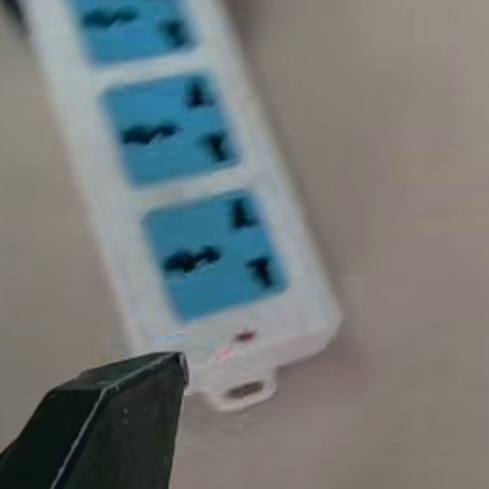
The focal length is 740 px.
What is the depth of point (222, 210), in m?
0.21
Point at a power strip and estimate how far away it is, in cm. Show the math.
Location: (199, 222)
Endpoints: (71, 157), (252, 89)
Apparent span = sqrt((252 - 71)**2 + (157 - 89)**2) = 193 px
Real span ~ 5.7 cm
Distance = focal length * real span / apparent span = 740 * 5.7 / 193 = 21.9 cm
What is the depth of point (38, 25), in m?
0.21
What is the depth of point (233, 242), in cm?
20.6
